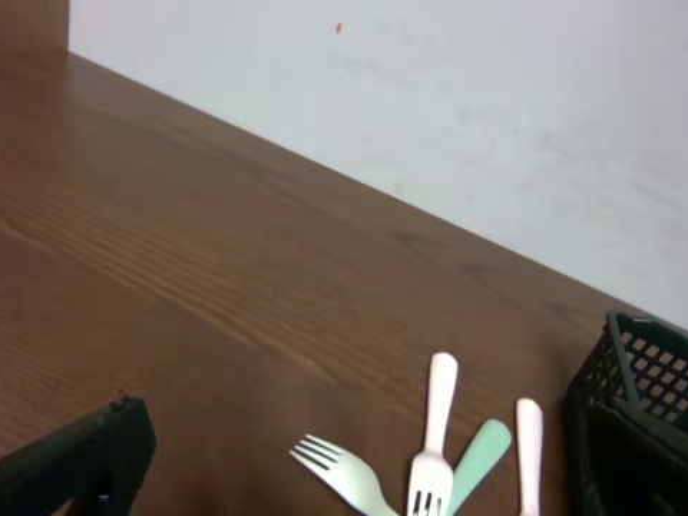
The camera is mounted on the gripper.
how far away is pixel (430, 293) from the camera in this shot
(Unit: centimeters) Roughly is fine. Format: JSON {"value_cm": 47}
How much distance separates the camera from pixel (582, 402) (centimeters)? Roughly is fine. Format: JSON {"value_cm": 36}
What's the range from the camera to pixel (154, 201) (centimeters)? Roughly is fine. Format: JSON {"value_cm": 44}
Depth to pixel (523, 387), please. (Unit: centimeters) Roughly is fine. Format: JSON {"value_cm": 40}
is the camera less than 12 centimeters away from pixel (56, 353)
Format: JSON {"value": false}
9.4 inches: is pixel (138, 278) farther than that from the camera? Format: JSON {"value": true}
